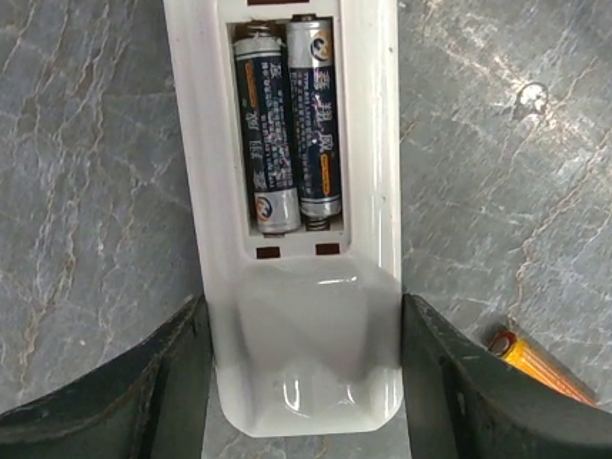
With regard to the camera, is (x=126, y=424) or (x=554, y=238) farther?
(x=554, y=238)

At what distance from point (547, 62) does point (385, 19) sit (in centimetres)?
4.4

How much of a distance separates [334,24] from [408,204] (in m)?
0.050

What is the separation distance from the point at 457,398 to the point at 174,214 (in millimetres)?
87

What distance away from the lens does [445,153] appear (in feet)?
0.461

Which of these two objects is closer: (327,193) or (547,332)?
(327,193)

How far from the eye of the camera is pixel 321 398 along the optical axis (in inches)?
5.55

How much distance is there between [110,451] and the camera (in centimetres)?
7.1

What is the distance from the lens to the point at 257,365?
13.9 cm

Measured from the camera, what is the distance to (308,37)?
11.8 cm

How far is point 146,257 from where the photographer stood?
150 millimetres

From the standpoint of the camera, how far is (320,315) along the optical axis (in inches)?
5.35

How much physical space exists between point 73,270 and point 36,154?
32 millimetres

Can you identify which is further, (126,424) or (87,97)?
(87,97)

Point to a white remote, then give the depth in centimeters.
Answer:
(281,367), 13.9 centimeters

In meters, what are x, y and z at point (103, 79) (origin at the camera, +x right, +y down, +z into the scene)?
(-0.049, -0.036, 0.137)

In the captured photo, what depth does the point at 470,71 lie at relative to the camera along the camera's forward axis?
135mm

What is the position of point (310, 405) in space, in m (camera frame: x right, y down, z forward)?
(0.001, 0.045, 0.141)
